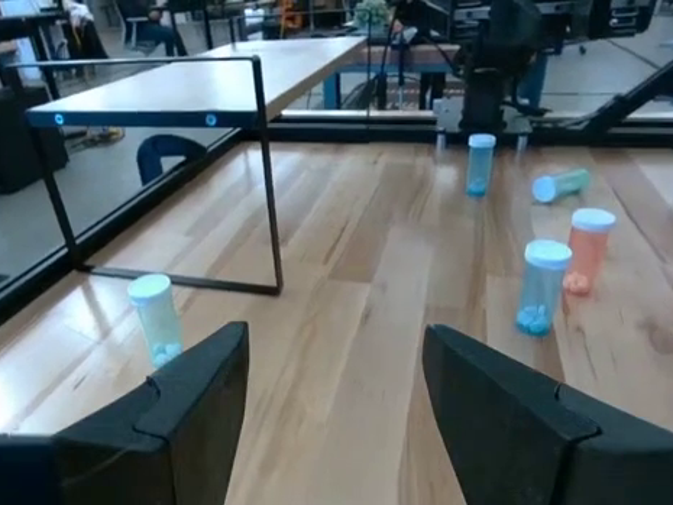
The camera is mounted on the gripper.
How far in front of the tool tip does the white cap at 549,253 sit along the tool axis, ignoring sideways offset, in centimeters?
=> 17 centimeters.
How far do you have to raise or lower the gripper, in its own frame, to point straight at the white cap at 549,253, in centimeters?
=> Down: 4 centimeters.
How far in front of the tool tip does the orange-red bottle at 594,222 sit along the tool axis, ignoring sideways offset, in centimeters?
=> 21 centimeters.
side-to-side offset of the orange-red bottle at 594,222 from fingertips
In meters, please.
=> Right: 0.19 meters.
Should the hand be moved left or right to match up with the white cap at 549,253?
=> Right.
